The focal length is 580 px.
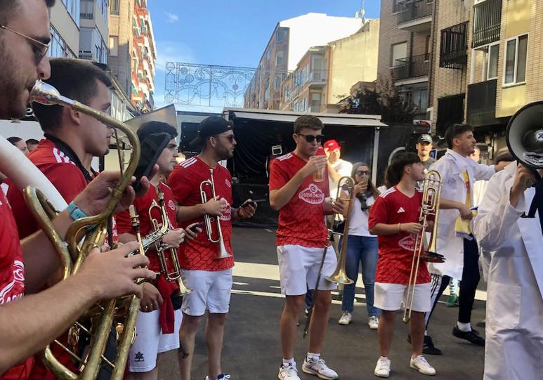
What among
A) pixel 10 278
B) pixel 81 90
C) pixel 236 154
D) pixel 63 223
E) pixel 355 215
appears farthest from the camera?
pixel 236 154

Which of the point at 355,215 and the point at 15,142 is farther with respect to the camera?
the point at 355,215

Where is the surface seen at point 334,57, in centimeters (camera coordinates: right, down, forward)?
(539, -1137, 5032)

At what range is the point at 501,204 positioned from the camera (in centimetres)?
287

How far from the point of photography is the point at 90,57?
34550 millimetres

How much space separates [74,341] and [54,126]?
115 centimetres

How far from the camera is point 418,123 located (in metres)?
15.5

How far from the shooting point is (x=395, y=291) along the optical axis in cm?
517

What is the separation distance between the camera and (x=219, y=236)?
4383mm

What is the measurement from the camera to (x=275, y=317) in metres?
7.18

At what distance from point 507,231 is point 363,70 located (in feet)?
164

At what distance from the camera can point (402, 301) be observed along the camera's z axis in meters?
5.21

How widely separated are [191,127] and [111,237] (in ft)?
55.5

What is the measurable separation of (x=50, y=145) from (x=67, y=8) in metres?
25.6

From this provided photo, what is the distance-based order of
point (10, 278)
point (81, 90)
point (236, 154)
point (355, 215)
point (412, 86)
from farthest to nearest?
point (412, 86), point (236, 154), point (355, 215), point (81, 90), point (10, 278)

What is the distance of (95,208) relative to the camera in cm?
179

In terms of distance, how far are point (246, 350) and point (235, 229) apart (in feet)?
40.9

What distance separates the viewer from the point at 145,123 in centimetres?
203

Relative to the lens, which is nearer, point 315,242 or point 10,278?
point 10,278

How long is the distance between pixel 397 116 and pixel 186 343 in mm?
28456

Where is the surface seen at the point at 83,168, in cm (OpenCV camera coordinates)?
(-82, -9, 247)

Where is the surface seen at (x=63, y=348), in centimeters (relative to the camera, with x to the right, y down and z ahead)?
(-52, 39, 140)
